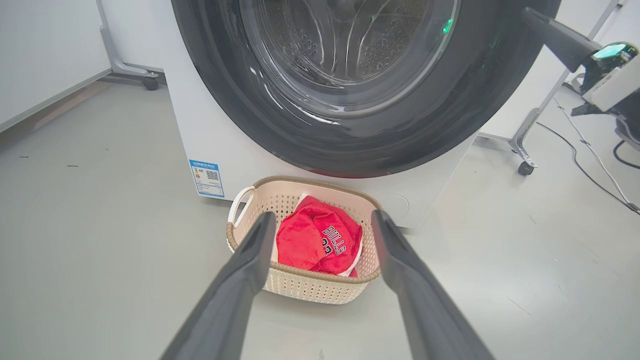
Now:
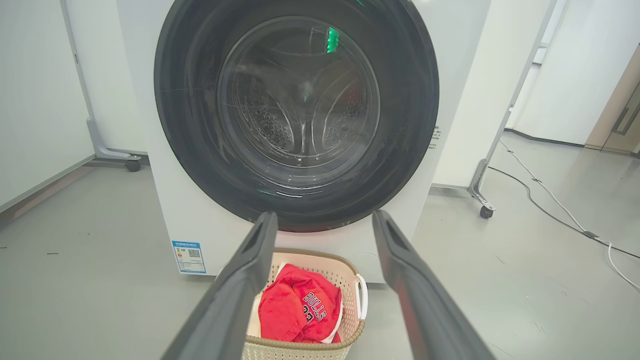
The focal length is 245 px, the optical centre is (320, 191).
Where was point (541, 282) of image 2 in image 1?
[572, 247]
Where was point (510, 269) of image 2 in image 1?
[541, 230]
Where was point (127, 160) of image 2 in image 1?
[144, 77]
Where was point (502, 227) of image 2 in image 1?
[540, 186]
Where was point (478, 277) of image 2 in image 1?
[505, 234]
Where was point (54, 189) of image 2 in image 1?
[72, 103]
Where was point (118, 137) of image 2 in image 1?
[134, 51]
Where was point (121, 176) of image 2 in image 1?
[139, 94]
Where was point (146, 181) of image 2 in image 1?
[164, 101]
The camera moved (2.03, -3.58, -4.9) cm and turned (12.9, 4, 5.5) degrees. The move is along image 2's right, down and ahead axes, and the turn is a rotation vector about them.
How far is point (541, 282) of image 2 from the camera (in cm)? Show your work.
Match in image 1: (572, 247)
Lens distortion: too large to triangulate
Depth by eye: about 75.5 cm
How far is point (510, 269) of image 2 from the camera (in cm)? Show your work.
Match in image 1: (541, 230)
Lens distortion: too large to triangulate
Depth by eye: about 79.5 cm
